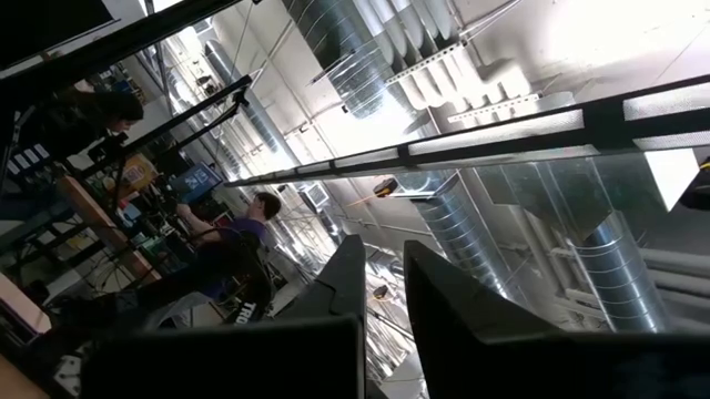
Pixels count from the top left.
please estimate depth for the surface at 632,27
Report lengths in meters.
In this image, the depth of the surface at 632,27 is roughly 1.60 meters.
please estimate depth for the surface at 526,229
Report lengths in meters.
In this image, the depth of the surface at 526,229 is roughly 2.59 meters.
please estimate depth for the surface at 192,73
Report lengths in meters.
In this image, the depth of the surface at 192,73 is roughly 4.54 meters.
please estimate depth for the surface at 482,256
Report lengths in meters.
In this image, the depth of the surface at 482,256 is roughly 2.96 meters.
please estimate depth for the surface at 424,167
Report lengths in meters.
In this image, the depth of the surface at 424,167 is roughly 2.10 meters.
please estimate depth for the surface at 554,91
Report lengths in meters.
In this image, the depth of the surface at 554,91 is roughly 2.04 meters.
